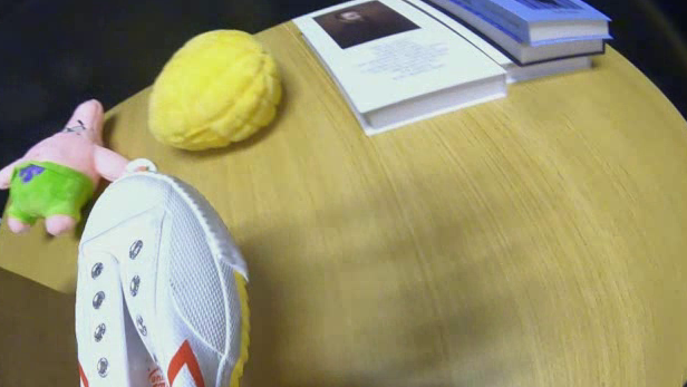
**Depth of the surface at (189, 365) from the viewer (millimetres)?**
105 mm

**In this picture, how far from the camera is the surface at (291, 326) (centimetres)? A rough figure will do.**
31 cm

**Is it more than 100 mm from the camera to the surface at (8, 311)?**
yes

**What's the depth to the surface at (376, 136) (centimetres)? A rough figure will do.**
37 cm

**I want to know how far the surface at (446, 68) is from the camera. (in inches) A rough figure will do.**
14 in

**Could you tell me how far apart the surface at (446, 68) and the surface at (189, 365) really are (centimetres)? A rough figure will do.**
38 cm

